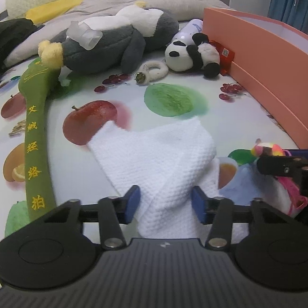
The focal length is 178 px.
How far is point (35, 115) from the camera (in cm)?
19.7
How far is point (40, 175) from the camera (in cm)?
15.0
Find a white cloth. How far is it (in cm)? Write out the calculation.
Pixel: (157, 161)
Endpoints: (110, 182), (219, 177)
Apparent size = sqrt((219 - 110)^2 + (182 - 177)^2) = 109 px
True size: about 11.1 cm
Depth = focal length * true size / apparent size = 178 * 11.1 / 109 = 18.1 cm
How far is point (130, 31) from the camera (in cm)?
28.7
